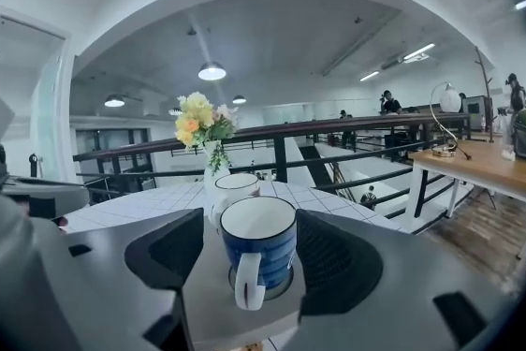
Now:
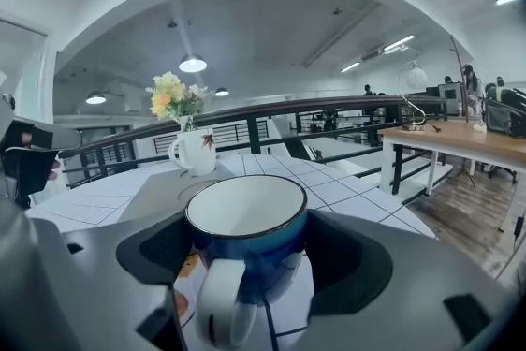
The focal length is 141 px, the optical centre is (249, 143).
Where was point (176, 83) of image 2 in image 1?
[205, 106]
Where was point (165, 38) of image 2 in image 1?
[184, 46]
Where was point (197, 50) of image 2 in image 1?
[217, 58]
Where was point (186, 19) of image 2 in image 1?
[206, 26]
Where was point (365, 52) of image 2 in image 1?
[385, 61]
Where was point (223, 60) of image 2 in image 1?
[241, 68]
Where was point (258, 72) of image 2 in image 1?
[276, 80]
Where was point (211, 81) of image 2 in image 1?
[230, 90]
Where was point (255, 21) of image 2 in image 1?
[275, 29]
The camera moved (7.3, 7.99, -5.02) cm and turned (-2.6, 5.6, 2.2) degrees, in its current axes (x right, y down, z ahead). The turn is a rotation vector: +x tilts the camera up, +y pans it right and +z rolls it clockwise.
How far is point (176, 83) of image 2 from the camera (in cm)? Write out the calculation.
In image 1: (205, 106)
Lens distortion: too large to triangulate
Estimated depth: about 41.0 cm
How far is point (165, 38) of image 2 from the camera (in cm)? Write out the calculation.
In image 1: (184, 46)
Lens distortion: too large to triangulate
Estimated depth: about 239.8 cm
